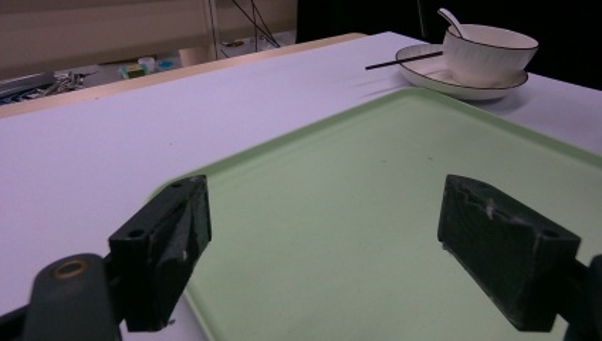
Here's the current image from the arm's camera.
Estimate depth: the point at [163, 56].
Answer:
1.956 m
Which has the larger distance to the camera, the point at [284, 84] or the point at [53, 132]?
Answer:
the point at [284, 84]
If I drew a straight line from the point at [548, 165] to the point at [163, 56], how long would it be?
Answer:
2.122 m
